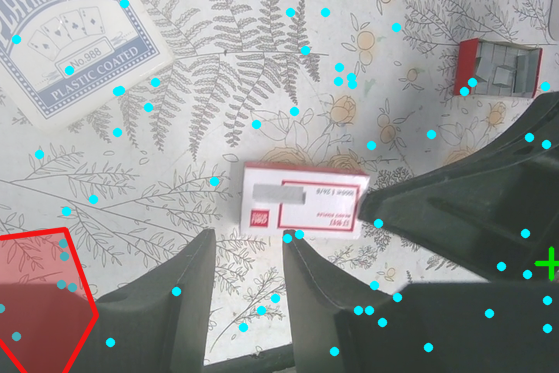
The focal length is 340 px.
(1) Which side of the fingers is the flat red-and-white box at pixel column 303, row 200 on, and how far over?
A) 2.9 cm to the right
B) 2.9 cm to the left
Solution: A
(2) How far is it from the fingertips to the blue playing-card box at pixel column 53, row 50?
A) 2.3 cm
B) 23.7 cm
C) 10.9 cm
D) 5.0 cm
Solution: C
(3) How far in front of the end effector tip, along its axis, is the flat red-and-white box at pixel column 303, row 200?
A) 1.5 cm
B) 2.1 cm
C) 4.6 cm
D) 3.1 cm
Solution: D
